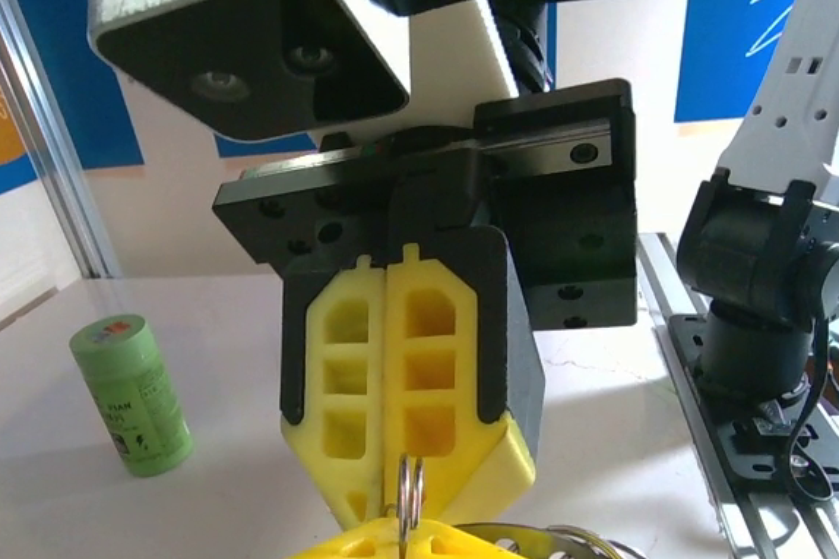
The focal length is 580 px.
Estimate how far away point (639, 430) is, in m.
0.39
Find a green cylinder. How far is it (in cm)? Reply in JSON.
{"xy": [116, 350], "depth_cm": 36.1}
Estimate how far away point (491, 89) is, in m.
0.13
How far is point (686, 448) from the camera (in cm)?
36.8
